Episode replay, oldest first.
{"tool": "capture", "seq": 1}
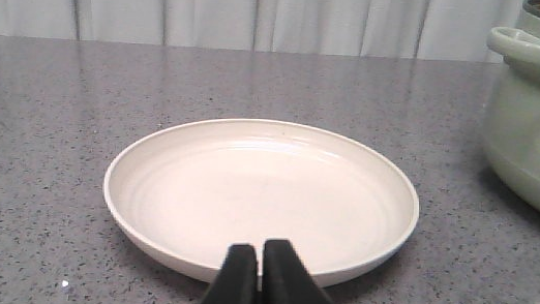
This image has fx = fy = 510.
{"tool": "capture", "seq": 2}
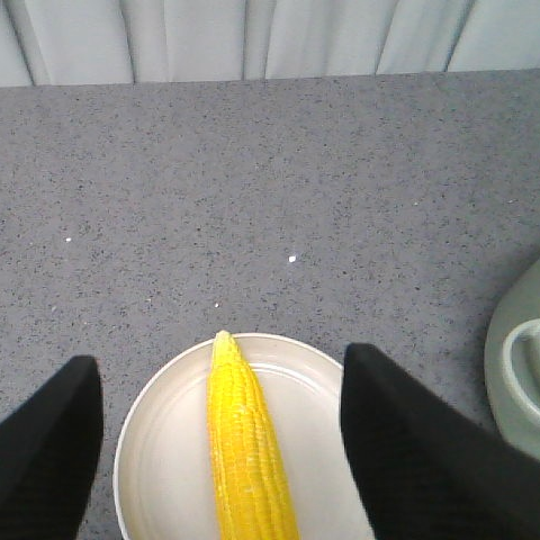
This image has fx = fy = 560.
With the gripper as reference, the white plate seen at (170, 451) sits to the left.
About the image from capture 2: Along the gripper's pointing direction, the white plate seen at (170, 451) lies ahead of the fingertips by 22.7 cm.
